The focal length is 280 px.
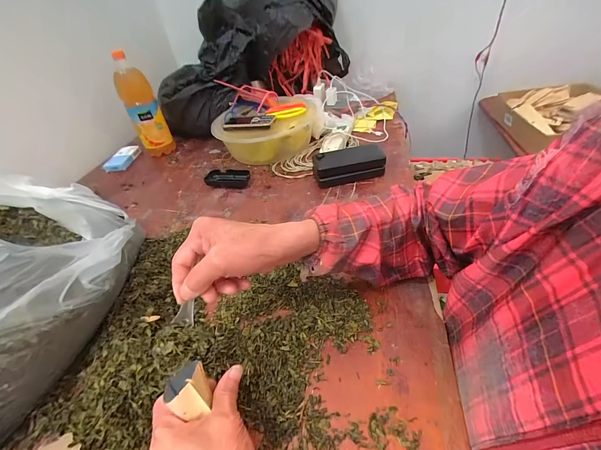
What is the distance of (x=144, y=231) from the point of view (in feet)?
1.888

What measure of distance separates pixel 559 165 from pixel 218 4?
2.995 ft

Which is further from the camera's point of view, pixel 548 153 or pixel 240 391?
pixel 240 391

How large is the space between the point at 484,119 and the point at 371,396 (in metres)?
1.138

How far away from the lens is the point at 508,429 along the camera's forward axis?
0.227 metres

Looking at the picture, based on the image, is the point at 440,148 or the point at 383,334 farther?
the point at 440,148

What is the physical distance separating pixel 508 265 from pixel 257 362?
0.973 feet

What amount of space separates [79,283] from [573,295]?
460mm

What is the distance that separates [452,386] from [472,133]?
42.19 inches

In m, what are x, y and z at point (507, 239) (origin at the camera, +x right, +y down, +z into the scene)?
(0.196, 0.013, 0.265)

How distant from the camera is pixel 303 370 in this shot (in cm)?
34.6

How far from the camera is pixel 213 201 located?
650 millimetres

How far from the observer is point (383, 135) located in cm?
75.4

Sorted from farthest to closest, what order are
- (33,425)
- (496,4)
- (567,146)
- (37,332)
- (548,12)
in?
(496,4), (548,12), (33,425), (37,332), (567,146)

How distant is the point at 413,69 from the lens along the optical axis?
1016 millimetres

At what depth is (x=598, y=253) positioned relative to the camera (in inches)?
7.79

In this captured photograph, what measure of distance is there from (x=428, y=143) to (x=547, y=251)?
1122 millimetres

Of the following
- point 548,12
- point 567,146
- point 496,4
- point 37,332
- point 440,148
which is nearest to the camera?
point 567,146

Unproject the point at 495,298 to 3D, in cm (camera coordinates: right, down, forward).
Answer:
(20.3, 7.6, 29.2)

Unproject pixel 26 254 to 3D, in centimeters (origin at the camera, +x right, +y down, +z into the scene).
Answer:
(-28.4, 3.1, 29.1)

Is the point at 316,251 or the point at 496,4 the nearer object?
the point at 316,251

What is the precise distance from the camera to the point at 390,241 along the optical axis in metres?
0.349

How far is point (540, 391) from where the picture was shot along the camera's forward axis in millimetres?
205
